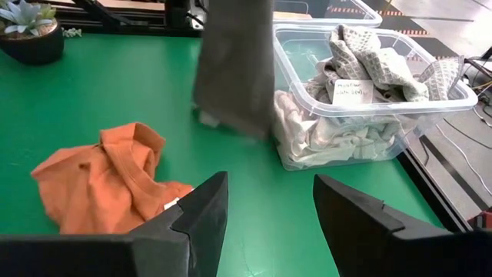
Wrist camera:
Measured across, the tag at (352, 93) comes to one inch.
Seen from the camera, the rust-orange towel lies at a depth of nine inches.
